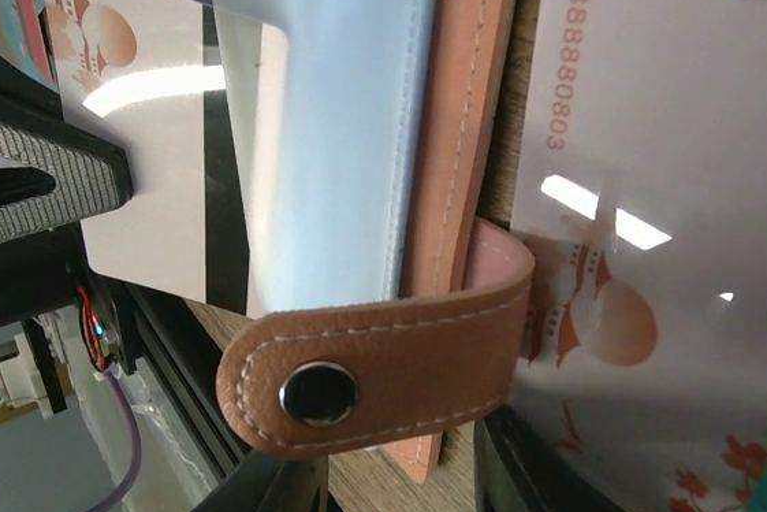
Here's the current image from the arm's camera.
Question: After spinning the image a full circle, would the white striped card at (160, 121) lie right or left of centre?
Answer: left

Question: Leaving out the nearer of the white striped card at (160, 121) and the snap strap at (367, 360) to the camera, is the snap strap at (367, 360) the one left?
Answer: no

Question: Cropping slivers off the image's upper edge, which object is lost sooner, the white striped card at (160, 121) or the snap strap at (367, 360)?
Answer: the white striped card

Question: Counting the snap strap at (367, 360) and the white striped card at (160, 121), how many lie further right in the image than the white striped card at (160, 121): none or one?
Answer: one

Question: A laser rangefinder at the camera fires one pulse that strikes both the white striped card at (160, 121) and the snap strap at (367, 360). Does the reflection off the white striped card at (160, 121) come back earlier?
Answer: no

